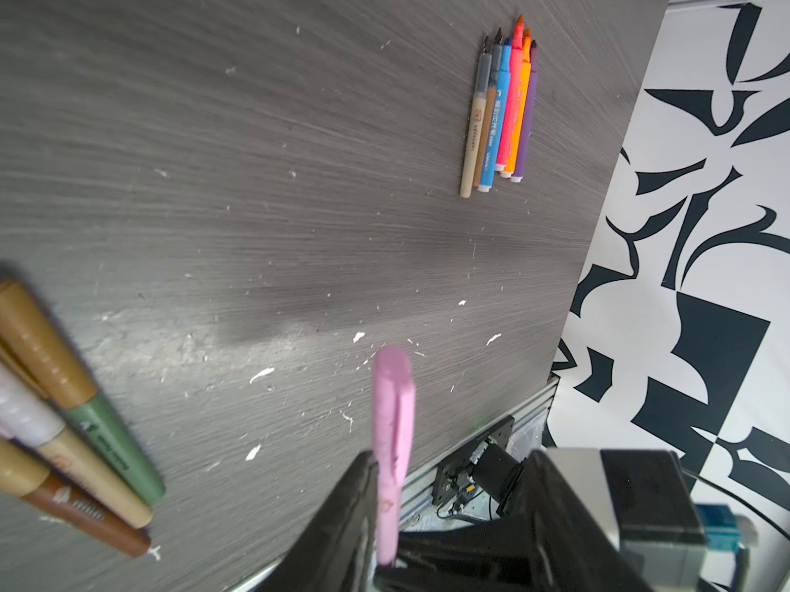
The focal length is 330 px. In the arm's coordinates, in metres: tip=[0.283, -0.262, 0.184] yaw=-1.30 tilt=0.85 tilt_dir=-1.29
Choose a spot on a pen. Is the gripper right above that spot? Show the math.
Pen: at (393, 435)
Where the gripper would land: (390, 423)
Error right in the image ~ 0.001 m
Error up in the image ~ -0.007 m
Image right, in the arm's axes = (cos(yaw), sin(yaw)) = (cos(-1.30), sin(-1.30)) = (0.267, -0.964)
Image up, in the arm's axes = (-sin(yaw), cos(yaw)) = (0.964, 0.267)
Move = error right * image right + error up * image up = 0.001 * (0.267, -0.964) + (-0.007) * (0.964, 0.267) = (-0.006, -0.003) m
Goal = tip + move = (0.283, -0.262) + (-0.006, -0.003) = (0.277, -0.265) m
Length of the move = sqrt((-0.006)**2 + (-0.003)**2) = 0.007 m
Lined up (within 0.02 m)? 0.007 < 0.02, so yes
